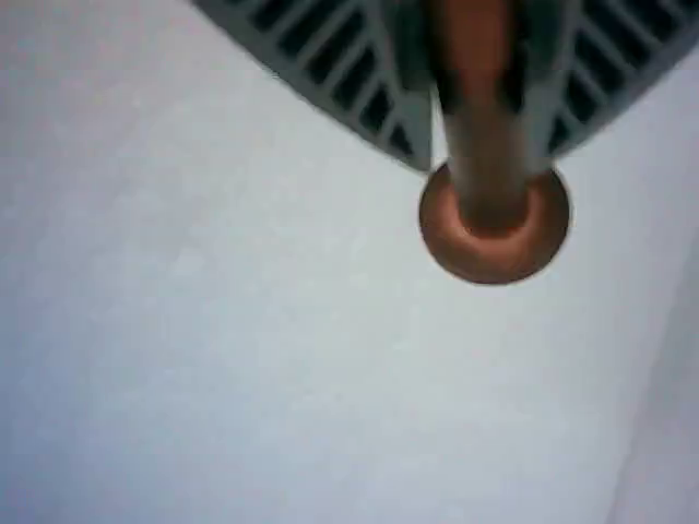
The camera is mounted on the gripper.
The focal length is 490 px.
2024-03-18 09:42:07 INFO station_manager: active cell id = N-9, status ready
Input: Given point (683, 480) and point (81, 304), return the one closer to the camera.
Output: point (683, 480)
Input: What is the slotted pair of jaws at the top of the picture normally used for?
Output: gripping and holding objects
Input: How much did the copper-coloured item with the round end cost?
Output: I can't tell its price from the photo.
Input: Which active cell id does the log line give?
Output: The active cell id is N-9.
Input: Camera distance of the point at (220, 349) (mm)? A rough figure will do. Write numbers in words.
Output: two hundred fifty-seven millimetres
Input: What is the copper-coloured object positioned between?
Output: the two gripper fingers
